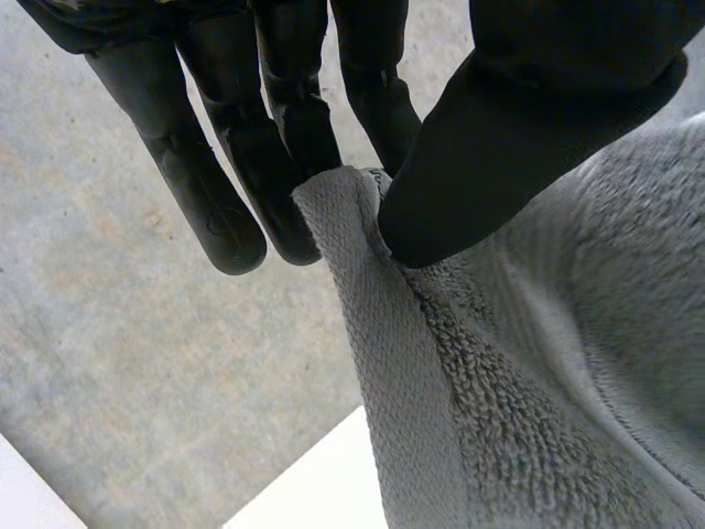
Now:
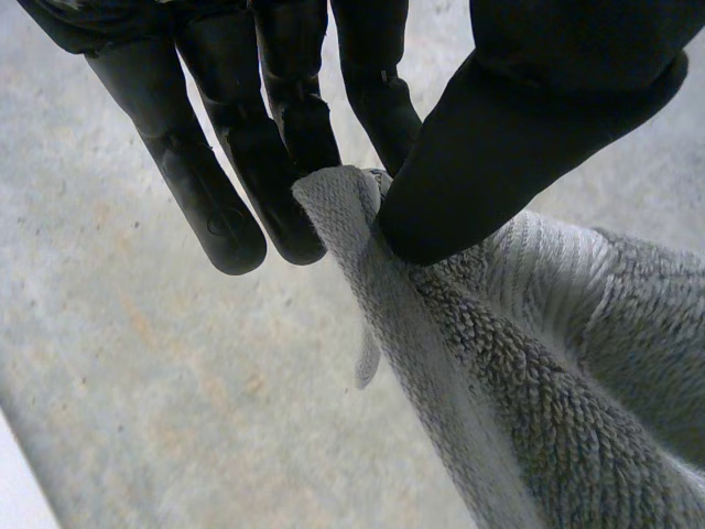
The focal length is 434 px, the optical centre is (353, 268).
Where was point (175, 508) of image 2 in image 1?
[78, 347]
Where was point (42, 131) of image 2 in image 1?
out of view
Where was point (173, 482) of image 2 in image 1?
[72, 322]
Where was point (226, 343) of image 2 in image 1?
[116, 175]
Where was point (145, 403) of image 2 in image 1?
[27, 243]
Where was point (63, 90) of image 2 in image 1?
out of view
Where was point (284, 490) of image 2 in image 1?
[196, 324]
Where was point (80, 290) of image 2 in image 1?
out of view
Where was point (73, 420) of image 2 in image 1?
out of view
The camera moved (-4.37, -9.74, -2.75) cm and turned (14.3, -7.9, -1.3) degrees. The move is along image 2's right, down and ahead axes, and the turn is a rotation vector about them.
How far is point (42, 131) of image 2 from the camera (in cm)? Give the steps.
Match in image 1: out of view, so can't triangulate
Estimated depth ≈ 75.2 cm
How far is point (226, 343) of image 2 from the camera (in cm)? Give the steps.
Match in image 1: (116, 175)
Lens distortion: small
Without the rotation = (116, 175) rotated by (-14.3, 7.9, 1.3) degrees = (194, 283)
Shift in y = 283 − 343 = -60 px
Pixels from centre = 283 − 268 = 15 px
Depth = (focal length × move down − pixels from centre × move ahead) ÷ shift = (434 × (-9.74) − 15 × (-2.75)) ÷ (-60) = (-4227.16 − (-41.25)) ÷ (-60) = -4185.91 ÷ (-60) = 69.8 cm
